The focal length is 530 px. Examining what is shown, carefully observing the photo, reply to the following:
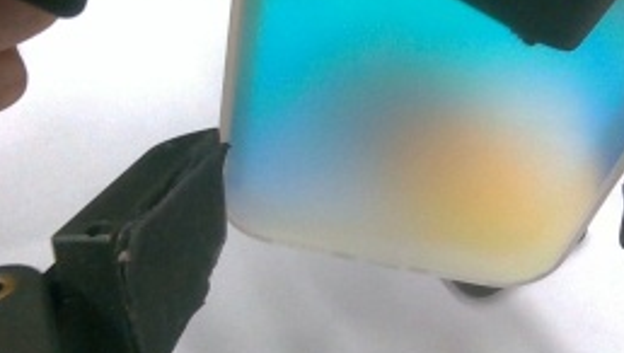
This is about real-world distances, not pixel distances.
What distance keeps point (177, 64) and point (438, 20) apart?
278 millimetres

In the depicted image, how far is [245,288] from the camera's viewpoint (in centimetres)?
23.0

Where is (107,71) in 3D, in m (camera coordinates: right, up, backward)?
(-0.120, 0.063, -0.324)

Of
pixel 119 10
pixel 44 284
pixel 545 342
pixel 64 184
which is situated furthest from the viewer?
pixel 119 10

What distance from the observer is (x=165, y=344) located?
0.255ft

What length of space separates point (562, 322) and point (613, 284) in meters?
0.036

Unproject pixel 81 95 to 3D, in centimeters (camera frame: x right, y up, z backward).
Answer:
(-12.9, 4.6, -30.9)

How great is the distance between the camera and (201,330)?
8.60 inches

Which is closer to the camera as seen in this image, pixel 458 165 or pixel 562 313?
pixel 458 165

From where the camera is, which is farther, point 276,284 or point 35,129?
point 35,129

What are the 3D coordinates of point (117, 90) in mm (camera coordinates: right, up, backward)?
(-110, 50, -312)

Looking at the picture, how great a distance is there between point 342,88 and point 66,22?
32.8 centimetres

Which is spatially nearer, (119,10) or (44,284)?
(44,284)

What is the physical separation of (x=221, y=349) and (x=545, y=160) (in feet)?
0.535

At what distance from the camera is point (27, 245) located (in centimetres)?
24.5

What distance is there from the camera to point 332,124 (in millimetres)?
87

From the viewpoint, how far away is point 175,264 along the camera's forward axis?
0.258 ft

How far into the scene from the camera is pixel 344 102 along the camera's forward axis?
0.085 metres

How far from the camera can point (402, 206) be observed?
3.71 inches

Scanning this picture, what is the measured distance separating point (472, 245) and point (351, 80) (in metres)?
0.039

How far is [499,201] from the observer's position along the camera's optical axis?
0.297 ft

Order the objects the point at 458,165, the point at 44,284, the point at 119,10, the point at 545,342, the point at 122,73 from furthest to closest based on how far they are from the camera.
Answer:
the point at 119,10 → the point at 122,73 → the point at 545,342 → the point at 458,165 → the point at 44,284

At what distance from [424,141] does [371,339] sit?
0.147 metres
